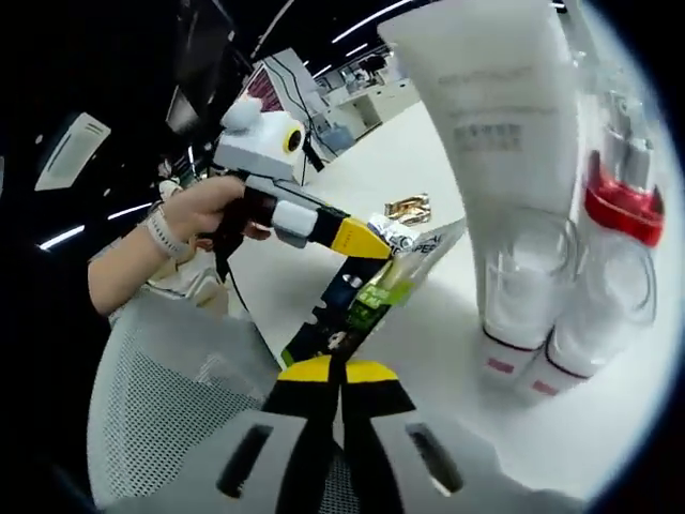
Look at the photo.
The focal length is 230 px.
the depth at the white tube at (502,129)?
4.5 centimetres
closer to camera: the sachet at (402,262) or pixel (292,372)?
pixel (292,372)
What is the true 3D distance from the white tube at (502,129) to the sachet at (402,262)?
13.3 centimetres
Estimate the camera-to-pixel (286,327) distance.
24.8 centimetres
